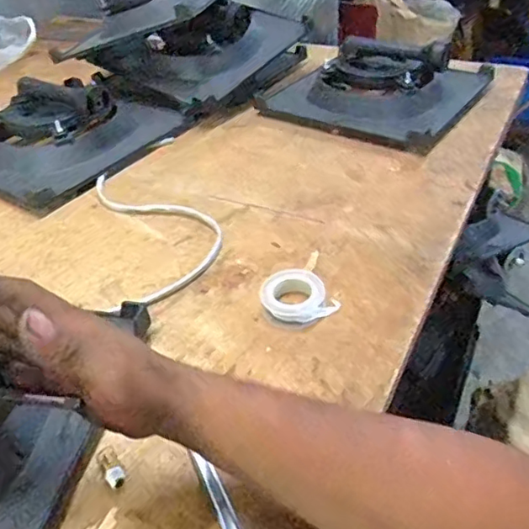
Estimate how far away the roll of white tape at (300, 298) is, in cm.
53.7
